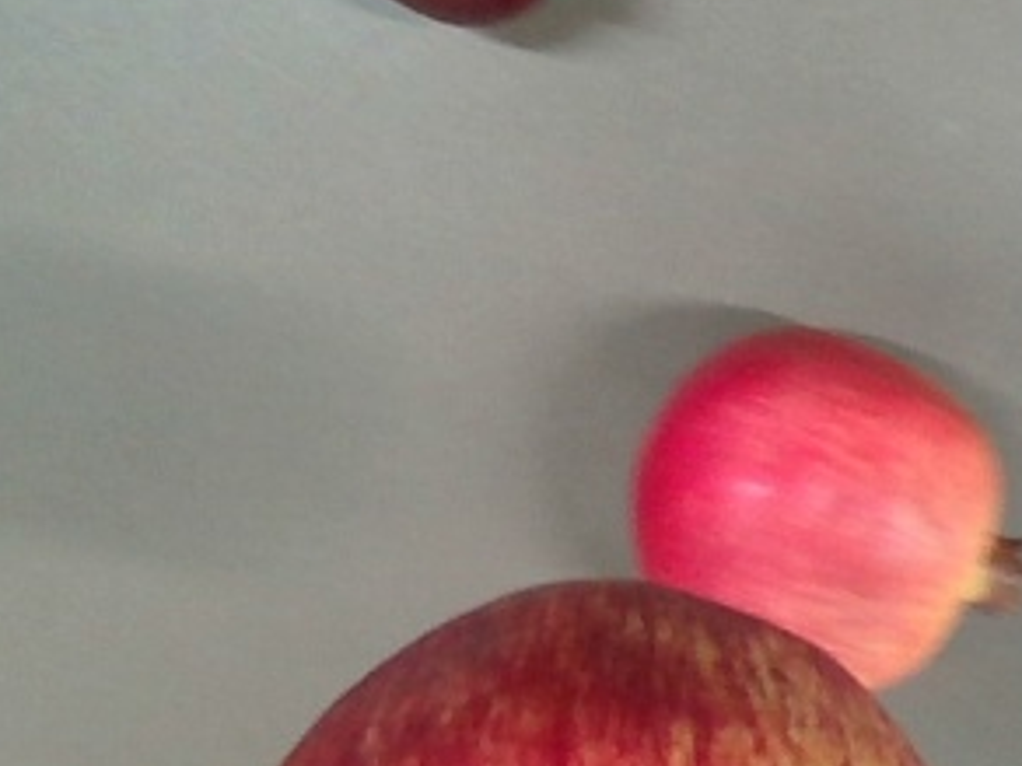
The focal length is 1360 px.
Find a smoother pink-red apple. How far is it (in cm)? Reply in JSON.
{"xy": [817, 484], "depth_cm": 25.9}
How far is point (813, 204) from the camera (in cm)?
31.5
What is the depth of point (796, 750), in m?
0.115
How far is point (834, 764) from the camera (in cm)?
11.6
